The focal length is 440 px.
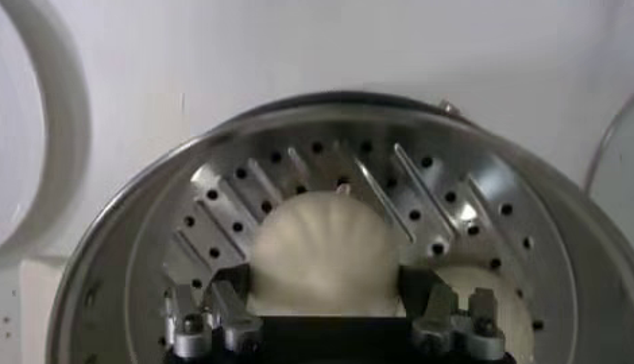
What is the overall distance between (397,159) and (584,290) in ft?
0.425

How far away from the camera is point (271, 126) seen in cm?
18.8

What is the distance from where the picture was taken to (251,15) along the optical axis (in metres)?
0.376

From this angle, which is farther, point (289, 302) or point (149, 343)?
point (149, 343)

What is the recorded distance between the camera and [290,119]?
18.7 cm

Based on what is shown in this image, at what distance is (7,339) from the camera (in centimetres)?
47.1

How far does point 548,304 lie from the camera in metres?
0.271

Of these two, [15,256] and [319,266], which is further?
[15,256]

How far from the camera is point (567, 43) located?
372 millimetres

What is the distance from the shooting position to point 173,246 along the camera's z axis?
0.908ft

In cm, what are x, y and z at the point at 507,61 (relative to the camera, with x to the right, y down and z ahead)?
(16.2, -10.3, 37.6)

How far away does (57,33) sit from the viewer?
15.24 inches

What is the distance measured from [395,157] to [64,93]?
1.063 ft

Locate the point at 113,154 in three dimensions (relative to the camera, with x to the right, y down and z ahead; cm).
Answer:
(-19.4, -2.6, 41.3)

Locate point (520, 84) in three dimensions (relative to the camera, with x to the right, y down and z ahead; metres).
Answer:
(0.174, -0.084, 0.380)

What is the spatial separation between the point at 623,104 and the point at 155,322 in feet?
1.354

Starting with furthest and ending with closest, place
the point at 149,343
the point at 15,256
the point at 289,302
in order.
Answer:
the point at 15,256 → the point at 149,343 → the point at 289,302

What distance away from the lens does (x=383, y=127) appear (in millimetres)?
251

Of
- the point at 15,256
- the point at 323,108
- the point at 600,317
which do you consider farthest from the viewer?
the point at 15,256

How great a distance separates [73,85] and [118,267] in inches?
8.97

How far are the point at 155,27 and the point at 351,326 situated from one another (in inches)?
13.01

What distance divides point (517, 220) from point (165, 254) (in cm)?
21.5

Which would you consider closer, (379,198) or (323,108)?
(323,108)
